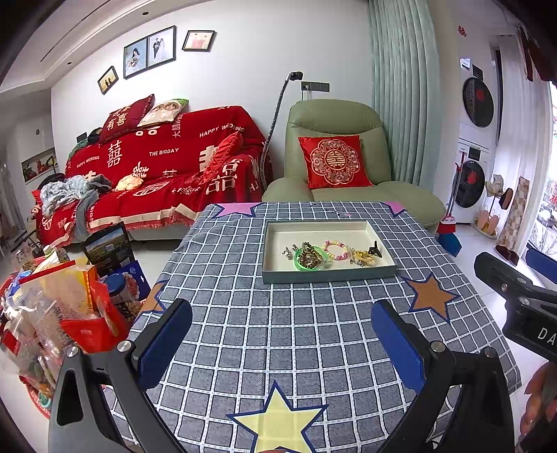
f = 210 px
Between the point at (422, 227) and the point at (392, 294), the object deeper in the scene is the point at (422, 227).
In this image, the depth of the point at (328, 164) is roughly 123 centimetres.
The range from the camera to the point at (409, 123) is 112 centimetres.
The scene depth at the point at (186, 262) is 50 centimetres.
From the viewpoint of this photo, the point at (155, 256) is 135 centimetres away.
The distance from the camera to the point at (403, 222) comes out to 65 centimetres.
